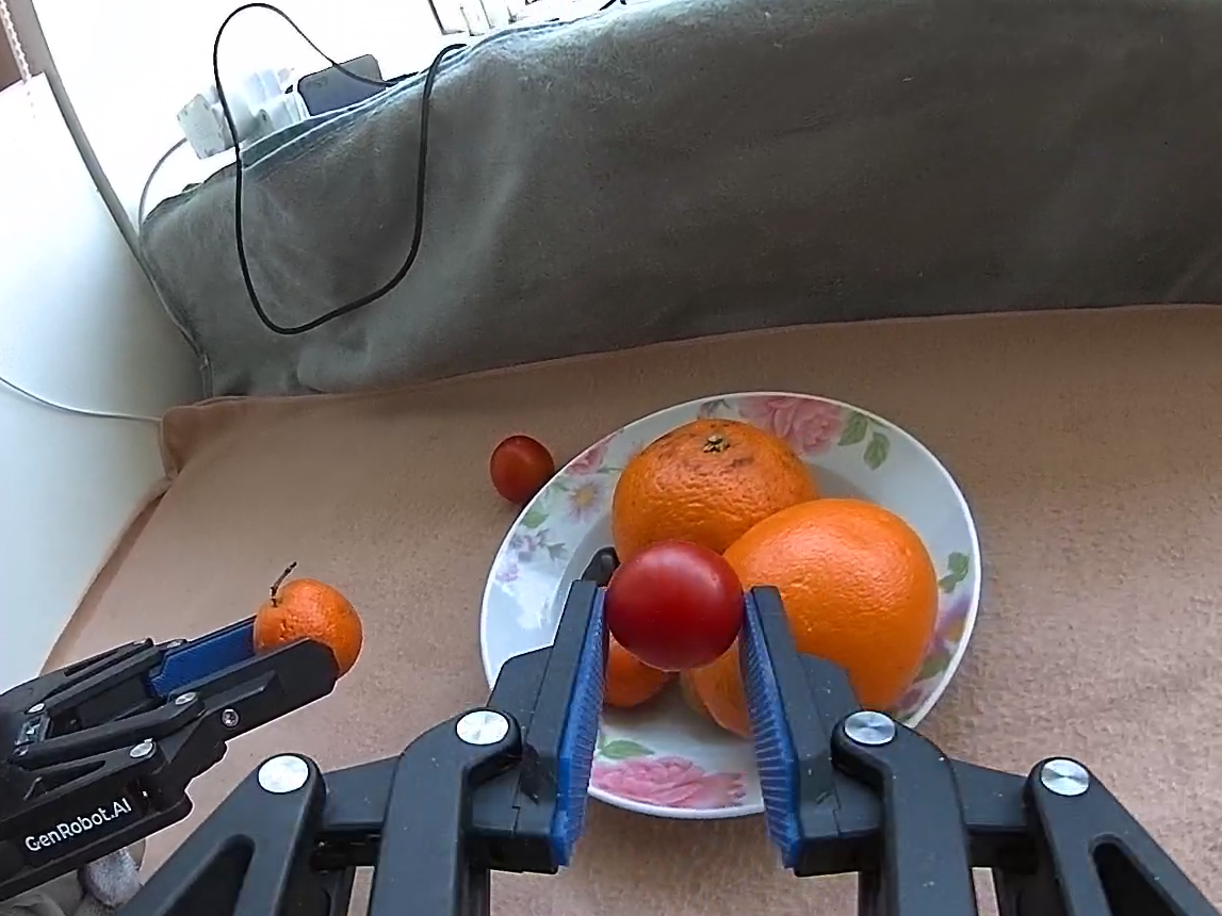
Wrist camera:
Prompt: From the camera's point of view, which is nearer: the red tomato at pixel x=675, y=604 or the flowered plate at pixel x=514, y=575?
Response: the red tomato

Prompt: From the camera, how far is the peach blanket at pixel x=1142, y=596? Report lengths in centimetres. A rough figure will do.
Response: ~19cm

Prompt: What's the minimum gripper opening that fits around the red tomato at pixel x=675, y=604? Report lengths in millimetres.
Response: ~24mm

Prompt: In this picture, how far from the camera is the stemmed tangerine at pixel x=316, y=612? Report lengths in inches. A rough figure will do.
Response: ~7in

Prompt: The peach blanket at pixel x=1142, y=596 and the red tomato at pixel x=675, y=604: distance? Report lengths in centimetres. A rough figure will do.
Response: ~19cm

